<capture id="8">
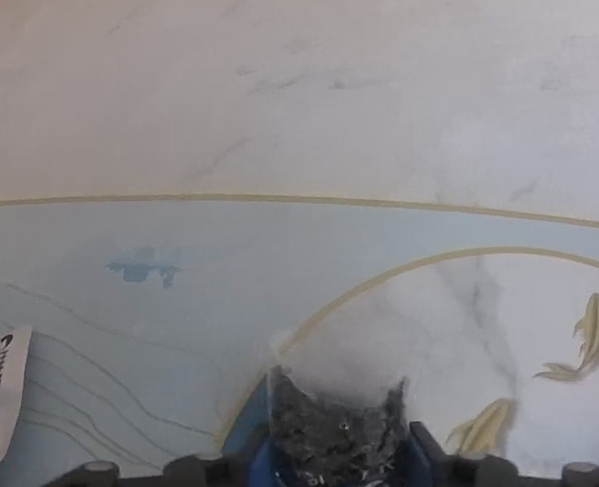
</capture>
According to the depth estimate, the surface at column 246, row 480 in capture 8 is 0.093 meters from the camera.
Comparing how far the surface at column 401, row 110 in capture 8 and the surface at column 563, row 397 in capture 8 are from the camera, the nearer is the surface at column 563, row 397 in capture 8.
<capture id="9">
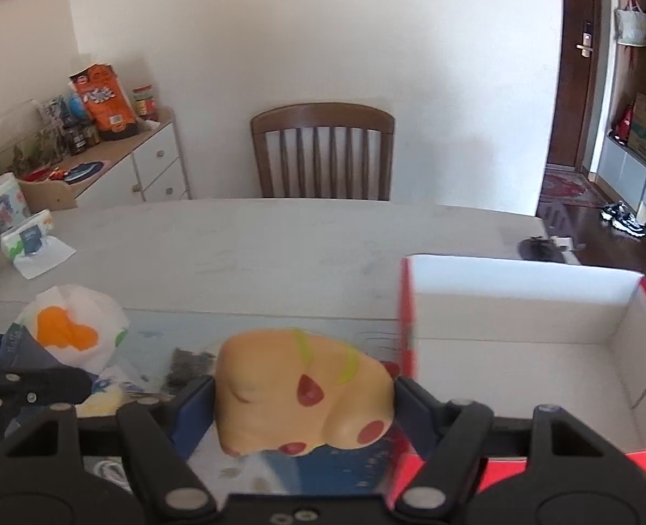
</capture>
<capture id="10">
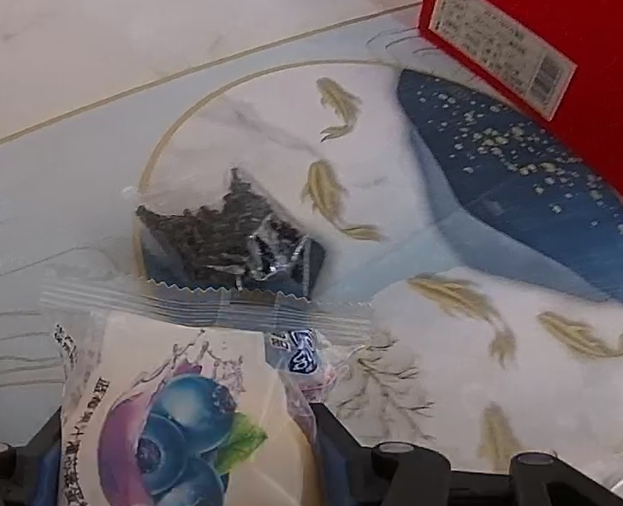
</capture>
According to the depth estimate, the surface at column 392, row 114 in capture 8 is 0.249 meters from the camera.
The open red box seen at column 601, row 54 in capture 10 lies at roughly 0.295 meters from the camera.
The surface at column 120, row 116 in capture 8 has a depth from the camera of 0.270 meters.
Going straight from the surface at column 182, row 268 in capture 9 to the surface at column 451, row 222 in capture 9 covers 0.404 meters.
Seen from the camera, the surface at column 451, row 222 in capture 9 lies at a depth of 0.601 meters.
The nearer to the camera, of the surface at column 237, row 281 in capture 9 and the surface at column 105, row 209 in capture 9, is the surface at column 237, row 281 in capture 9.
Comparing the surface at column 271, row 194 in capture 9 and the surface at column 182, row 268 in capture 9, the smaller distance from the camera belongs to the surface at column 182, row 268 in capture 9.
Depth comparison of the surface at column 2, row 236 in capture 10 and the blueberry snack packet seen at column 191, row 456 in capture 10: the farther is the surface at column 2, row 236 in capture 10.
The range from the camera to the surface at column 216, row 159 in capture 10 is 0.277 meters.
